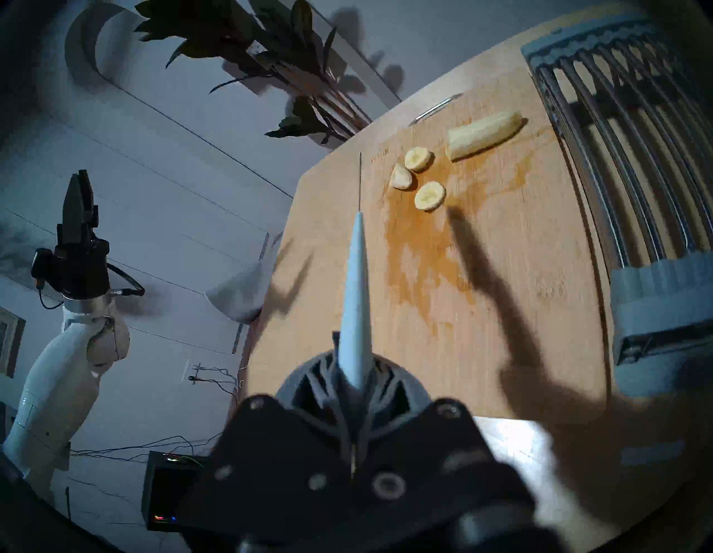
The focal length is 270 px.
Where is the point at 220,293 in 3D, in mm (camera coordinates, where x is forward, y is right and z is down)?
(2100, -1052, 137)

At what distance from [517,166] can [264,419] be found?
268 millimetres

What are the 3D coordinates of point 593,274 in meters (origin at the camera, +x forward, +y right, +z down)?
(0.156, 0.157, -0.002)

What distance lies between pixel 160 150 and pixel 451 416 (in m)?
2.45

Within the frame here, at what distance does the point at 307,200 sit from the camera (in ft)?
1.86

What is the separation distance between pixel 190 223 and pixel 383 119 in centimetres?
218.8

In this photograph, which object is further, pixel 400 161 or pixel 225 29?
pixel 225 29

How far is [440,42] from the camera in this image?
1.17 metres

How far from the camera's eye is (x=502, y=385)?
173mm

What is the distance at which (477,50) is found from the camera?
1169 mm

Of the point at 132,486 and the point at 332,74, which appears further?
the point at 132,486

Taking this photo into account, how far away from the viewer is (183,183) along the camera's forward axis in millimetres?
2120

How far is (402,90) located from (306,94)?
0.58 meters

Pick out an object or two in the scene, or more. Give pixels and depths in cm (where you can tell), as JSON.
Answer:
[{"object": "knife", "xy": [356, 293]}, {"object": "long stub", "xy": [485, 133], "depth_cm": 24.2}, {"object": "grey slatted metal rack", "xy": [617, 135]}]

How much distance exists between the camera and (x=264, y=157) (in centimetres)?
202.9

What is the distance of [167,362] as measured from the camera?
177.3cm

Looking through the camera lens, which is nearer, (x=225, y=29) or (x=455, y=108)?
(x=455, y=108)

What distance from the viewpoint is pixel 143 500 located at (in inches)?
46.99
